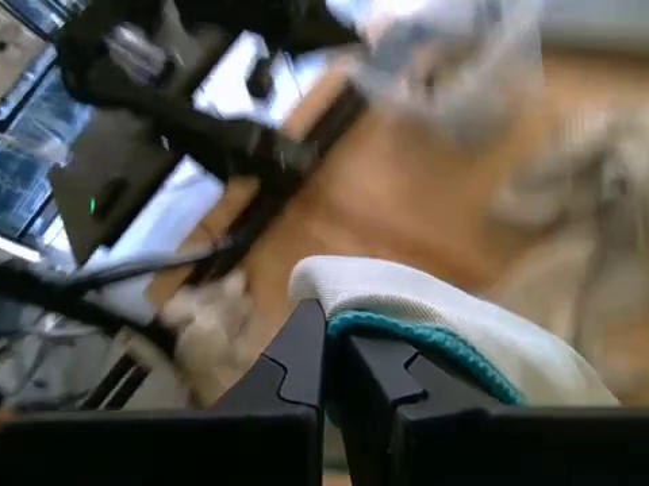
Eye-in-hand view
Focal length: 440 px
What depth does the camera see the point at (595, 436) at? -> The point at (595, 436) sits about 3.6cm away.
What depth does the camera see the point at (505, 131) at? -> The point at (505, 131) sits about 61.6cm away.
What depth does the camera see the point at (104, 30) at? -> The point at (104, 30) sits about 52.5cm away.
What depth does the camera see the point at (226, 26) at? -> The point at (226, 26) sits about 45.4cm away.
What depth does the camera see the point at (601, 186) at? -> The point at (601, 186) sits about 46.9cm away.
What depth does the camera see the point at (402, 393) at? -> The point at (402, 393) sits about 6.3cm away.
